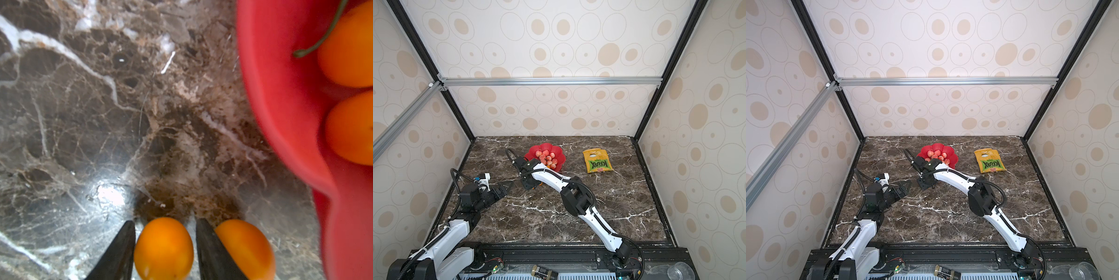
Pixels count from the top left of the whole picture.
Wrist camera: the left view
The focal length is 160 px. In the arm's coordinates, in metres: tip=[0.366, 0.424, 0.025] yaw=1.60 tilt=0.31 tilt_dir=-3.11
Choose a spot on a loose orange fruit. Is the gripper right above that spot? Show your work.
Loose orange fruit: at (164, 249)
Where the gripper would land: (166, 228)
Offset right in the picture ≈ -0.002 m
Offset up in the picture ≈ 0.003 m
Picture right, in the arm's axes = (cos(yaw), sin(yaw)) = (cos(1.60), sin(1.60)) = (-0.029, 1.000)
Picture up, in the arm's axes = (-sin(yaw), cos(yaw)) = (-1.000, -0.029)
Move = offset right × picture right + offset up × picture up = -0.002 × (-0.029, 1.000) + 0.003 × (-1.000, -0.029) = (-0.003, -0.002) m
New position = tip + move = (0.366, 0.424) + (-0.003, -0.002) = (0.363, 0.422) m
Length of the move = √((-0.003)² + (-0.002)²) = 0.004 m
Lined up (within 0.02 m)? 0.004 < 0.02, so yes
